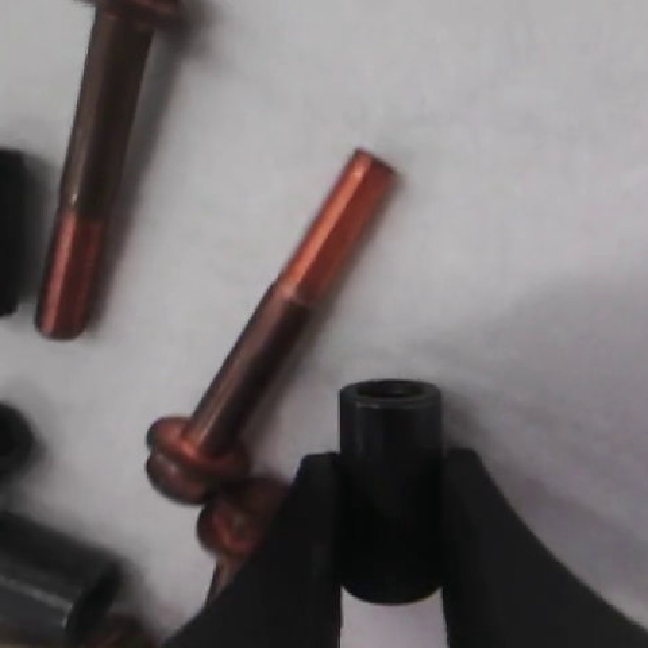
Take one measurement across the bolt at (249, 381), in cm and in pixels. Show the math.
True size ≈ 6.8 cm
Opposite edges: (165, 495), (384, 200)
Apparent size = √((384 − 165)² + (495 − 200)²) = 367 px
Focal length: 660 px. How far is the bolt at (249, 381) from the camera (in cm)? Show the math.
Distance = focal length × true size ÷ apparent size = 660 × 6.8 ÷ 367 = 12.2 cm
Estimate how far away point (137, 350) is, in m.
0.14
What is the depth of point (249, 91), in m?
0.12
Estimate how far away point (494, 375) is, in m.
0.12
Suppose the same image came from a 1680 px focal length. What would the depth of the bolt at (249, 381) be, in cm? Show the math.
Distance = focal length × true size ÷ apparent size = 1680 × 6.8 ÷ 367 = 31.1 cm
